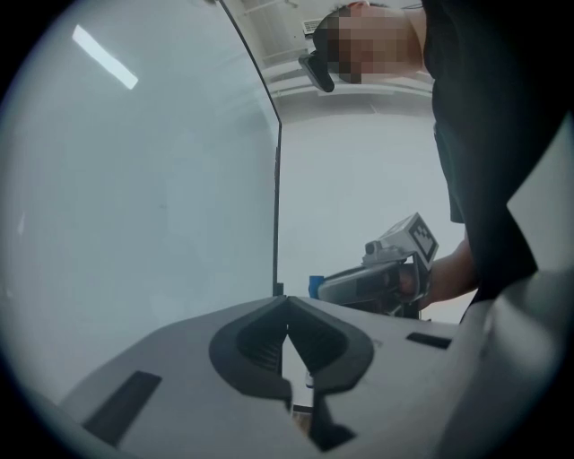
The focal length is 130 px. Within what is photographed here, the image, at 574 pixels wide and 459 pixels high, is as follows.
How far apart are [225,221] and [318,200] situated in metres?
0.746

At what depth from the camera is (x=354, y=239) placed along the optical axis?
0.703 metres

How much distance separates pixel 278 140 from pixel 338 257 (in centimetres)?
63.3

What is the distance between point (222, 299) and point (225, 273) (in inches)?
1.35

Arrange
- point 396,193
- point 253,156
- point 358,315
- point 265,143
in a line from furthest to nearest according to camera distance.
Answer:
point 396,193 → point 265,143 → point 253,156 → point 358,315

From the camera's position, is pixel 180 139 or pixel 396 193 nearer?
pixel 180 139

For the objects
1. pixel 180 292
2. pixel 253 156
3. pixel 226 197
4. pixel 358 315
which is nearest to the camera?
pixel 358 315

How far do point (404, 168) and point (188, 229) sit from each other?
109.9 cm

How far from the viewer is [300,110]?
115.4cm

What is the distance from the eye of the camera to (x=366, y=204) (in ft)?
2.379

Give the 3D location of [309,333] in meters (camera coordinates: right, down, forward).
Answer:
(0.015, 0.070, 0.077)

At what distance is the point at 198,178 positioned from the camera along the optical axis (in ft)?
0.430

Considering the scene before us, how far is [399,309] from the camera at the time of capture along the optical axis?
13.1 centimetres

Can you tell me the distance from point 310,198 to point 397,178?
1.901 ft

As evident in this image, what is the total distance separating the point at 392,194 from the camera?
67.1 cm

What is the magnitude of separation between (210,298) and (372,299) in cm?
18.8

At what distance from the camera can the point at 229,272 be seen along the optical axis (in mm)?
173

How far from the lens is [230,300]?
0.169 m

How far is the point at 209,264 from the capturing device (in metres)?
0.142

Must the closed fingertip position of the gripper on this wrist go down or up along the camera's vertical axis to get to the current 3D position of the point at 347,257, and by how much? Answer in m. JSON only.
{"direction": "down", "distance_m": 0.101}

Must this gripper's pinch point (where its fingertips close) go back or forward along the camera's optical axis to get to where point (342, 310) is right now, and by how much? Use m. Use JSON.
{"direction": "back", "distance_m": 0.033}

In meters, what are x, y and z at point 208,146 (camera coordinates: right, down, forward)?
(-0.099, -0.105, 0.141)

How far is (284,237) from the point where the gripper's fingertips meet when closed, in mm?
738

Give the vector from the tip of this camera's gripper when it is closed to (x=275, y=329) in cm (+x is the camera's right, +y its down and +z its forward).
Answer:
(-1.6, 2.2, -2.2)

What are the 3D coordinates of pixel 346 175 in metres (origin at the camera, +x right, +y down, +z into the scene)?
(0.395, -0.360, 0.818)

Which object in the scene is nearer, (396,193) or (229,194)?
(229,194)

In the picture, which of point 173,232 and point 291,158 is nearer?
point 173,232
